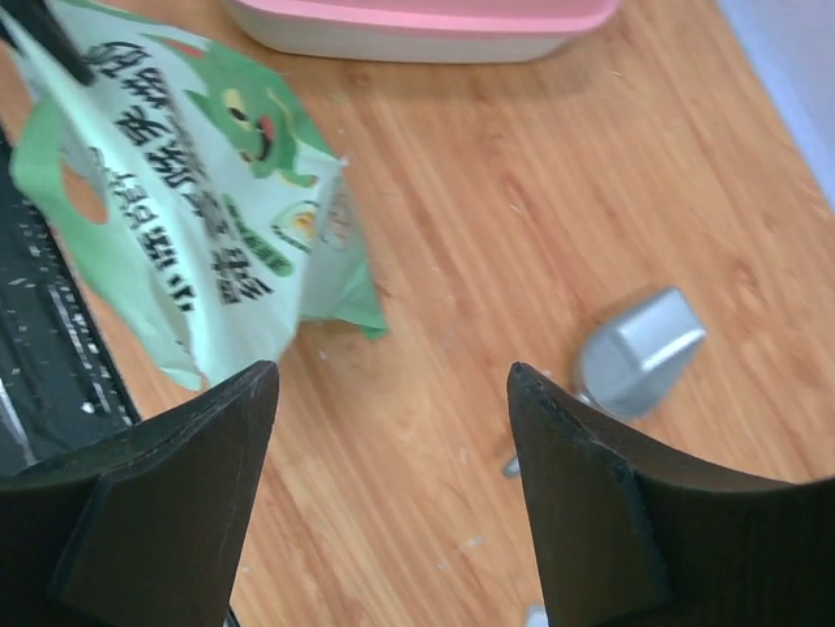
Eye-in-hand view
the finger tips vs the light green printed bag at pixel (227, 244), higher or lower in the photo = lower
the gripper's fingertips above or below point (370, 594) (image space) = above
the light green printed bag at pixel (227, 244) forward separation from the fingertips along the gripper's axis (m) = 0.093
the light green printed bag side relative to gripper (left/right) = left
